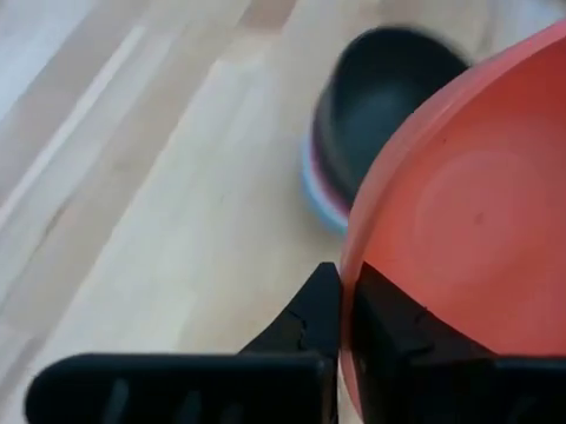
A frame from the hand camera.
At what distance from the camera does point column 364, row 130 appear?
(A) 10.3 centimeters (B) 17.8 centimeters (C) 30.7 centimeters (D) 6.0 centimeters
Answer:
(C) 30.7 centimeters
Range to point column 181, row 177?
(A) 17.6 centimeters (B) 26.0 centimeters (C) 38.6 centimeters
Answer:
(C) 38.6 centimeters
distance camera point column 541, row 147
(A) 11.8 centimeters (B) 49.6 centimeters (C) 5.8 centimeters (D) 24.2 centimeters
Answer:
(A) 11.8 centimeters
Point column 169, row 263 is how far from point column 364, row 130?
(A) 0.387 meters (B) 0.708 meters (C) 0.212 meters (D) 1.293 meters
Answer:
(C) 0.212 meters
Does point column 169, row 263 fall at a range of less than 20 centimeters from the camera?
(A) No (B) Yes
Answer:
(A) No
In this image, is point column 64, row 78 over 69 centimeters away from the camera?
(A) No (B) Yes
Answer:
(A) No
